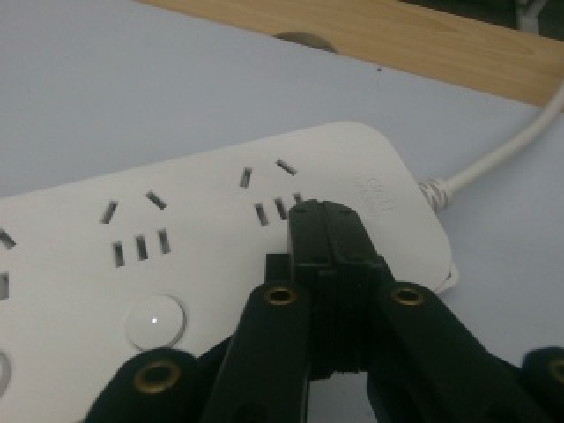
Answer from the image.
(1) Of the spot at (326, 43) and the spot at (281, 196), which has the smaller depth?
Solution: spot at (281, 196)
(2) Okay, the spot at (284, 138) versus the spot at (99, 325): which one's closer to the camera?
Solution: spot at (99, 325)
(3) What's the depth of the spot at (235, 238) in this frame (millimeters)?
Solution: 113
